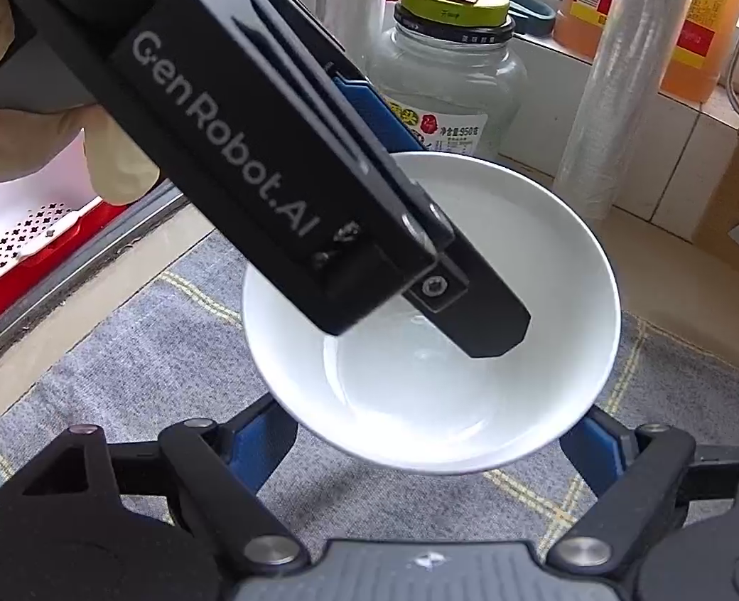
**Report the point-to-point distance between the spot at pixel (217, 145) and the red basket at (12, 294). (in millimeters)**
roughly 327 mm

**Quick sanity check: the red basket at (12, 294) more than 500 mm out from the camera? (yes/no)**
no

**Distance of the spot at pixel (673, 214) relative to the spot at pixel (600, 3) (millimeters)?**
roughly 180 mm

